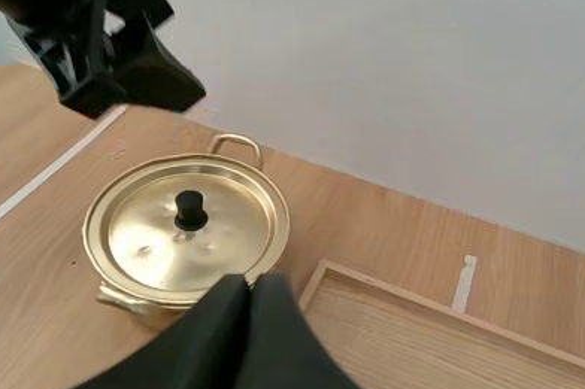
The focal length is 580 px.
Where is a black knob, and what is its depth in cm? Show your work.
Pixel: (191, 218)
Endpoints: (191, 191), (191, 230)
Apparent size = 230 - 191 = 39 px
Real size ≈ 3.2 cm
Distance = focal length * real size / apparent size = 580 * 3.2 / 39 = 47.6 cm
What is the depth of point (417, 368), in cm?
47.1
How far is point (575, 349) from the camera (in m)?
0.506
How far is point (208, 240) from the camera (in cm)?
47.2
